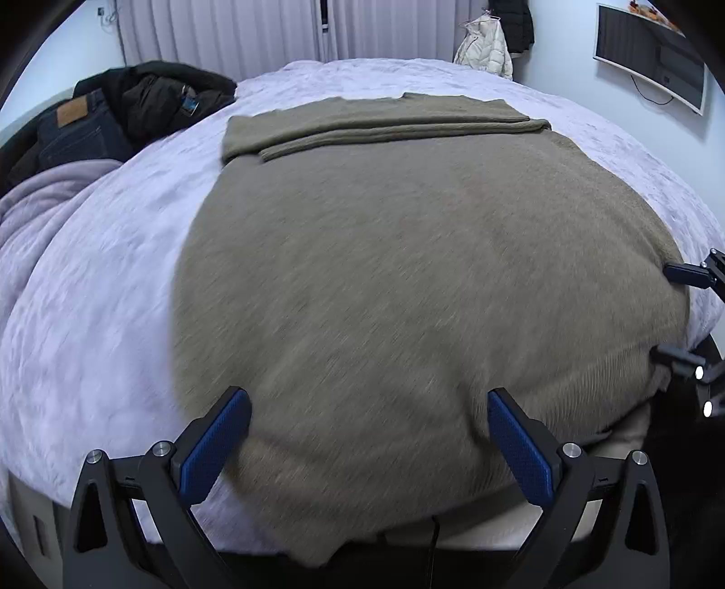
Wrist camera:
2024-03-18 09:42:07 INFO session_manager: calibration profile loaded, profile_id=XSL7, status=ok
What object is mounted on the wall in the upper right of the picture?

A flat screen with a white frame

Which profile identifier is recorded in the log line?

XSL7

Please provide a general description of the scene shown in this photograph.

A wide-angle view shows an olive-brown knit garment spread out on a bed with a pale lilac cover. Dark gripper fingers with blue pads are visible at the bottom, and parts of another gripper appear at the right edge. Dark clothing is piled on the left, and curtains hang along the far wall.

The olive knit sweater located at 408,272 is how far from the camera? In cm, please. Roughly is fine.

12 centimetres.

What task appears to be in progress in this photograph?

Folding a garment

